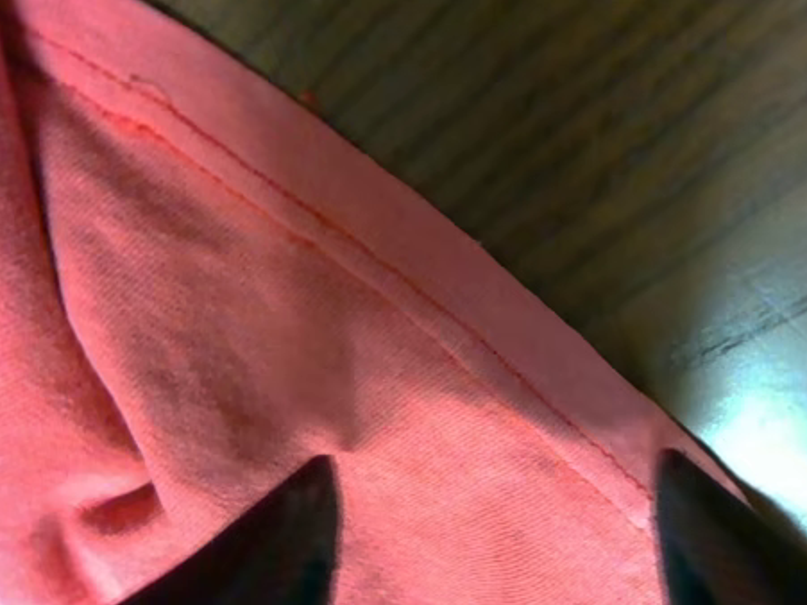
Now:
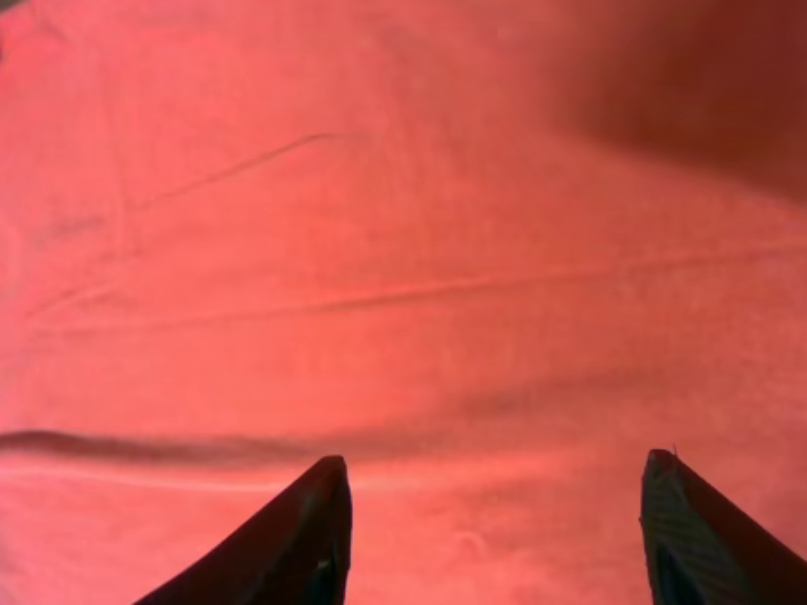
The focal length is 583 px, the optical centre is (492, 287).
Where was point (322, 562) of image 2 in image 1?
on the gripper
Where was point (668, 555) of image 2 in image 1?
on the gripper
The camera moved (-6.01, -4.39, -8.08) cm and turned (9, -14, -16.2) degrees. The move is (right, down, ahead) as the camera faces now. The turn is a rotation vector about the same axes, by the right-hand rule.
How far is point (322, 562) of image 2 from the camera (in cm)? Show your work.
In image 1: it moves with the camera, so can't triangulate
Estimated depth ≈ 8.1 cm
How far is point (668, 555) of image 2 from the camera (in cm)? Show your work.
In image 1: it moves with the camera, so can't triangulate
Estimated depth ≈ 8.2 cm
